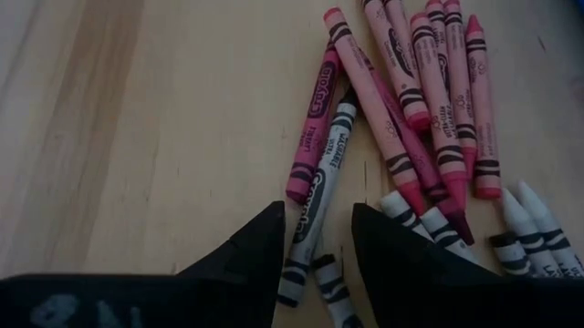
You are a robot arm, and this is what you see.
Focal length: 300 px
Question: Do you need to move left to be aligned with the crayons seen at column 401, row 108? (yes/no)
Answer: No.

Question: In camera terms, does the TCP go up or down to point at the crayons seen at column 401, row 108?
Answer: Up.

Question: How much further along its pointing direction must the tool tip go to reach the level of the crayons seen at column 401, row 108? No need to be exact.
Answer: 23 mm.

